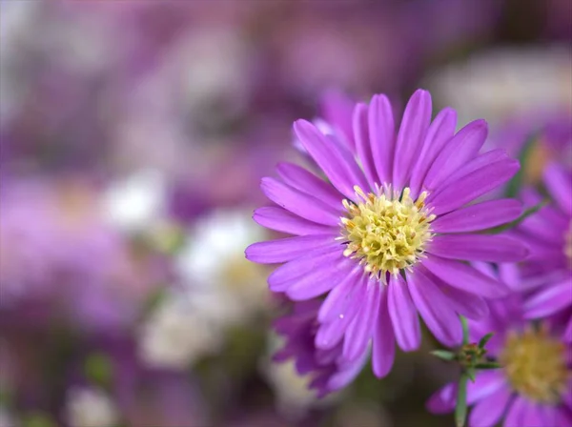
Would a ruler show the daisy-like flower at pixel (389, 227) as wider than 6 cm? Answer yes or no.
=> no
Tell me how wide the flower disc florets at pixel (386, 230) is. I need it in cm. No need to be exact. Digits only.
=> 1
Estimate depth: the green leaf at pixel (518, 219). I need it in cm. No need to be exact. Digits only.
=> 11
